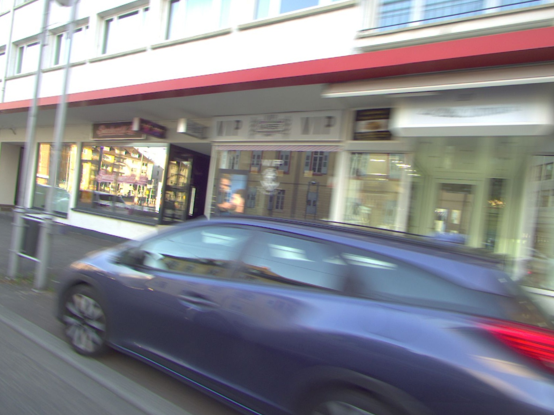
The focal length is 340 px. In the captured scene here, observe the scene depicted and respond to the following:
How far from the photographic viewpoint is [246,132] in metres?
7.41

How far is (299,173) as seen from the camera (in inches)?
557

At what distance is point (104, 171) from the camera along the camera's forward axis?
405 inches

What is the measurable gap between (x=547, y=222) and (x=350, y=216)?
2.91 m

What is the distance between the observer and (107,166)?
1021 cm

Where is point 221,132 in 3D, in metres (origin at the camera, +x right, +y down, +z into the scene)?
(-1.29, -1.66, 7.94)

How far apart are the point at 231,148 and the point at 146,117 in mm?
2739

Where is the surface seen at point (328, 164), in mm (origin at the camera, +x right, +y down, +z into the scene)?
(1922, -1548, 12910)

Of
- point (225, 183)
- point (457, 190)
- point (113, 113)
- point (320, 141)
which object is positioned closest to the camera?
point (320, 141)

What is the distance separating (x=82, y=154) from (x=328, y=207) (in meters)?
9.39

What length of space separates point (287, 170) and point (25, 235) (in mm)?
9540

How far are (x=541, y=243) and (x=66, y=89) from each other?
277 inches

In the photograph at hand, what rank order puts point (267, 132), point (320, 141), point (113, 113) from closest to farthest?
point (320, 141)
point (267, 132)
point (113, 113)

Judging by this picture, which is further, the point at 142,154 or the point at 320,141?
the point at 142,154

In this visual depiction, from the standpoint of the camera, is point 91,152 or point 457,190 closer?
point 457,190

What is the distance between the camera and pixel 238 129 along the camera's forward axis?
24.6 feet

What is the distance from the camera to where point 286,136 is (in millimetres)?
6888

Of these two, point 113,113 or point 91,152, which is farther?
point 91,152

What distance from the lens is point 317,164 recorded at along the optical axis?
1328cm

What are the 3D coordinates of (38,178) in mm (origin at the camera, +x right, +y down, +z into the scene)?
(-8786, -1002, 12654)

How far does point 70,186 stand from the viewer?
11.3m

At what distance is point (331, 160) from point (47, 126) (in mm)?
10029

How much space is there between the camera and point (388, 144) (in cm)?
580
